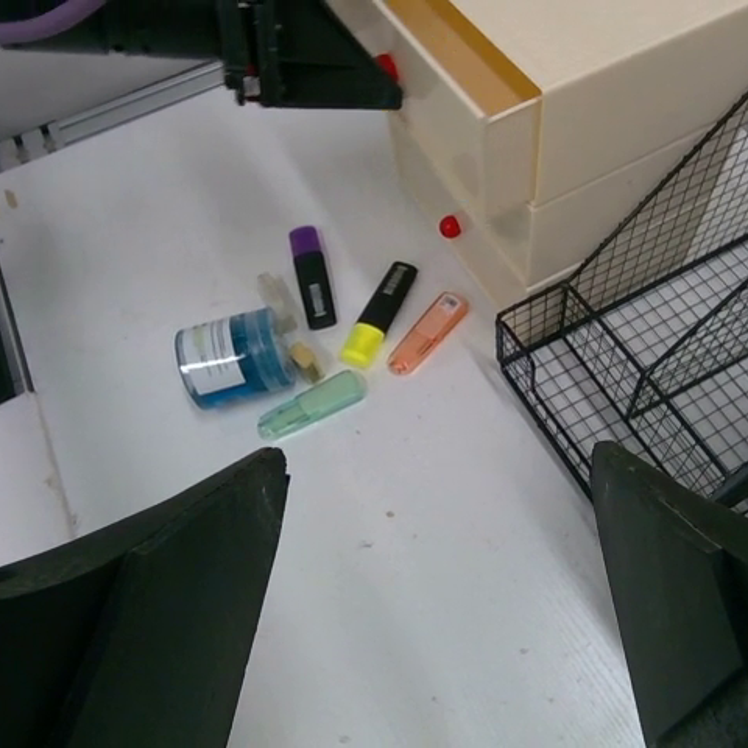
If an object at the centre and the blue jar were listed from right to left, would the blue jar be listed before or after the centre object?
after

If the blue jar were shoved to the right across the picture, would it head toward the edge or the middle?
the middle

